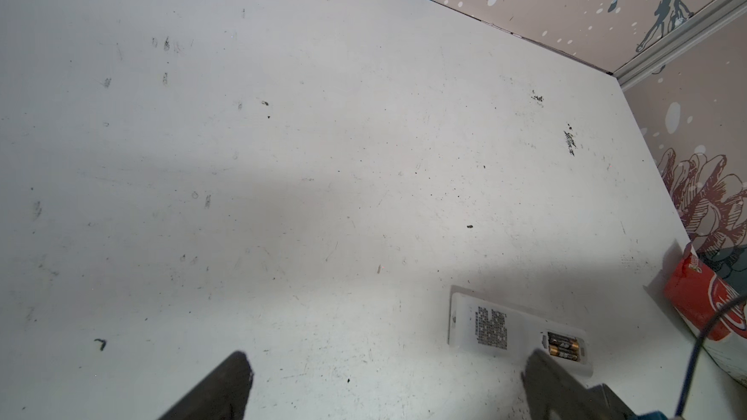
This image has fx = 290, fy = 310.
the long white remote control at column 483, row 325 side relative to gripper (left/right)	right
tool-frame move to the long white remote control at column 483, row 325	3.9 inches to the right, 5.5 inches down, 5.4 inches forward
